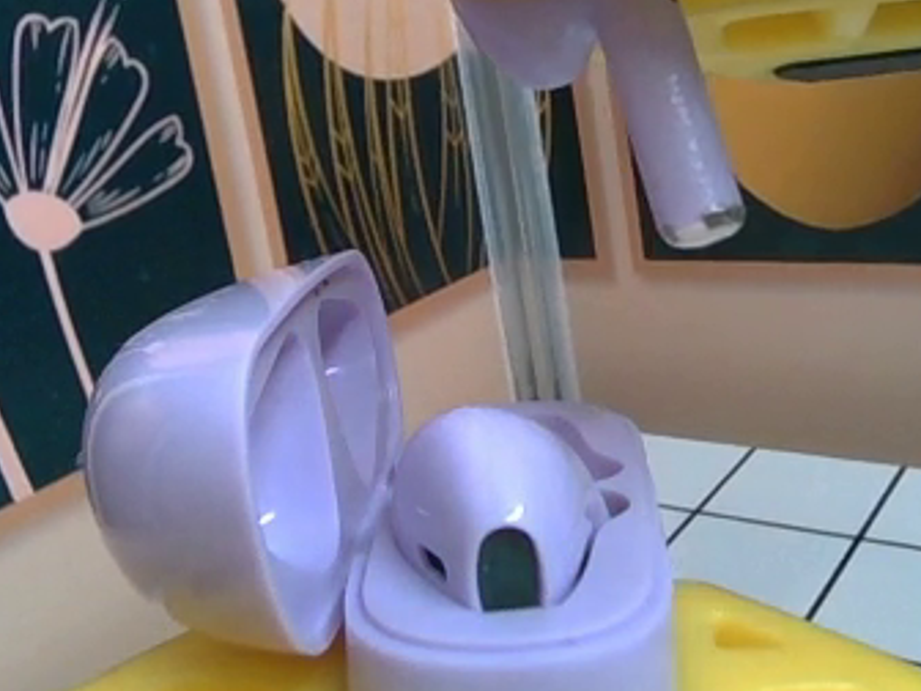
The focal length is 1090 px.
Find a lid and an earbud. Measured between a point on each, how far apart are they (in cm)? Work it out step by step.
Lid: pixel (248, 418), depth ≈ 6.4 cm
Earbud: pixel (497, 505), depth ≈ 6.2 cm
Gap across the image ≈ 1.6 cm
Depth gap = 6.4 - 6.2 = 0.2 cm
Distance = sqrt(gap across the image^2 + depth gap^2) = sqrt(1.6^2 + 0.2^2) = 1.6 cm
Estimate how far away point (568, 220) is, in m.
0.874
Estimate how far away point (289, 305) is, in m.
0.075
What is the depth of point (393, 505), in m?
0.069
